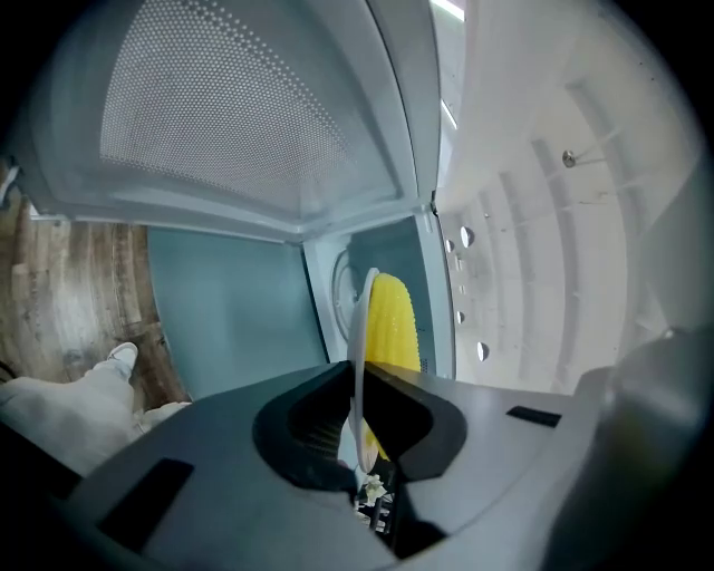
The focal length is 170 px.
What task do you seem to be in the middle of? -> I seem to be moving a plate of corn into or out of a microwave.
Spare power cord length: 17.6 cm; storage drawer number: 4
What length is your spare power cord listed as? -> 17.6 cm
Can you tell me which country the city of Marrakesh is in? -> Marrakesh is in Morocco.
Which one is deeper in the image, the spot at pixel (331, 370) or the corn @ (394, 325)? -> The corn @ (394, 325).
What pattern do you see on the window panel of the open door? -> A mesh of tiny dots
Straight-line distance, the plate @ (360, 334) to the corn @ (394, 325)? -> About 2.6 centimetres.
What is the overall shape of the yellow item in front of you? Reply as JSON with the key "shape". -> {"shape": "long with a rounded end"}
